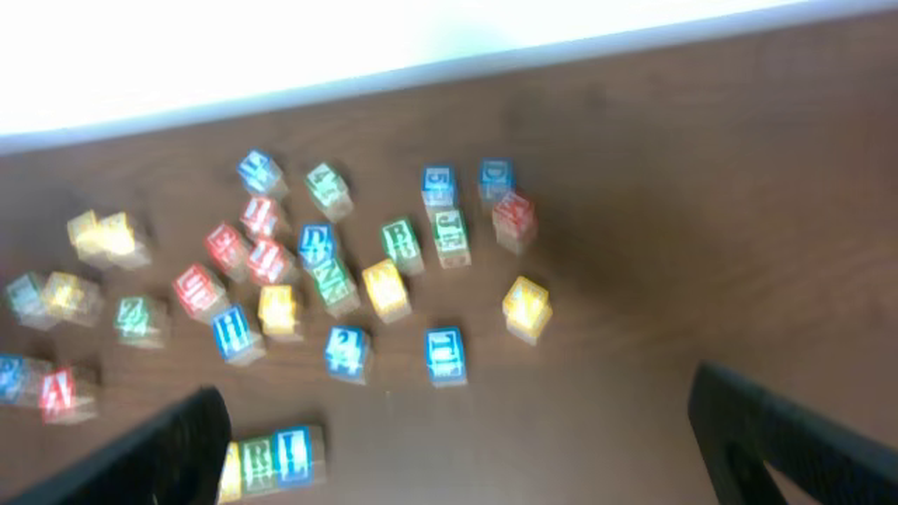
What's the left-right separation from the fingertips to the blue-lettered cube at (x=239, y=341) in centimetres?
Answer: 19.0 to the left
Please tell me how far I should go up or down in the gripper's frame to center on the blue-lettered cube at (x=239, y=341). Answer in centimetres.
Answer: 17.7 down
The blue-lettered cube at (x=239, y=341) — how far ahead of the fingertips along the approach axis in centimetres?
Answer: 26.9
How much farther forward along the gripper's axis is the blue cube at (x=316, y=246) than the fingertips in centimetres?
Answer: 32.2
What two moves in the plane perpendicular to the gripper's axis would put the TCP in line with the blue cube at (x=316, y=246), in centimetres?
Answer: 12.4 to the left and 10.5 down
